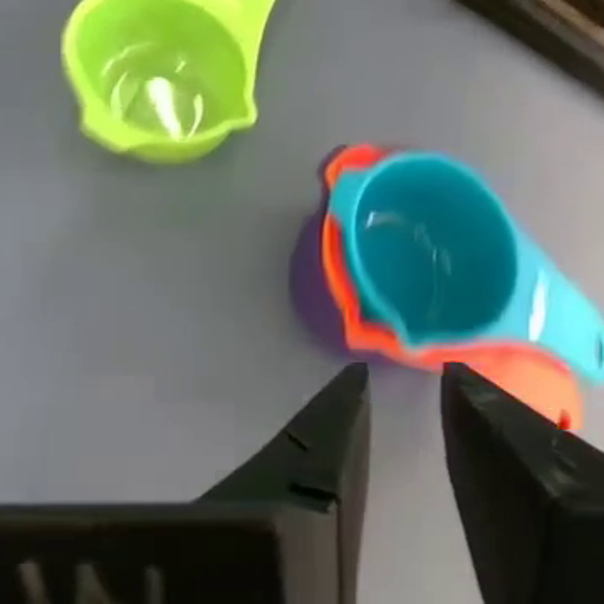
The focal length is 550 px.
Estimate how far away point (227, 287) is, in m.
0.22
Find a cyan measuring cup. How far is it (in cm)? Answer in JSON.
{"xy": [460, 284], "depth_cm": 22.2}
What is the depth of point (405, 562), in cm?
23.2
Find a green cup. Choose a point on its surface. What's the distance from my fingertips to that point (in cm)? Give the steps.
Where the fingertips would meet: pixel (417, 393), depth ≈ 10.9 cm
Green cup: pixel (158, 52), depth ≈ 22.0 cm
Ahead = object depth - fingertip depth = 22.0 - 10.9 = 11.1 cm
Right of the fingertips ≈ -9.3 cm
Down from the fingertips ≈ -11.8 cm
Straight-line distance = √(ahead² + right² + down²) = √(11.1² + (-9.3)² + (-11.8)²) = 18.7 cm
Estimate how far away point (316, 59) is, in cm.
26.5
